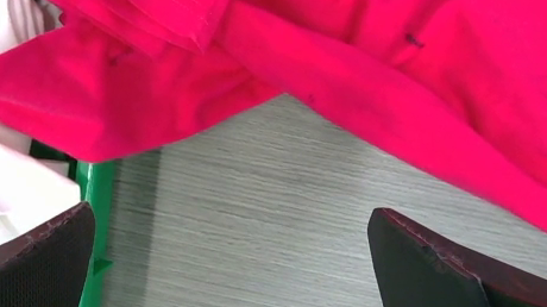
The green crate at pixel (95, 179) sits 0.139 metres from the gripper's fingertips.
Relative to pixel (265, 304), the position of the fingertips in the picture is higher.
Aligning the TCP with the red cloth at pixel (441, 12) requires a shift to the right.
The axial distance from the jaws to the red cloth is 0.168 metres.
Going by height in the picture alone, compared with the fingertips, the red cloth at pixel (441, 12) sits higher.
